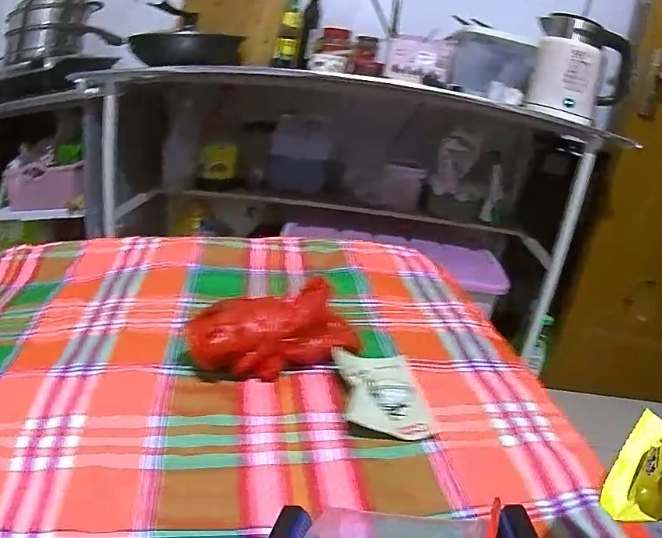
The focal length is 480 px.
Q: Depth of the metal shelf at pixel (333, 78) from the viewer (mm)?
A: approximately 866 millimetres
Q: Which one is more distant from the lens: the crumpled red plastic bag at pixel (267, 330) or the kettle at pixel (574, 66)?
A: the kettle
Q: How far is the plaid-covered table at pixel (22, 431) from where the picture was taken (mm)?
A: approximately 234 millimetres
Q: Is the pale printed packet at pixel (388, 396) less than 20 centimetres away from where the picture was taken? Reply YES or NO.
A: NO
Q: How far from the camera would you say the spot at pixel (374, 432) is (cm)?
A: approximately 26.6 centimetres
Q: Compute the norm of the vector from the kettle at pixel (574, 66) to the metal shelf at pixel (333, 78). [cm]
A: approximately 46.7 centimetres
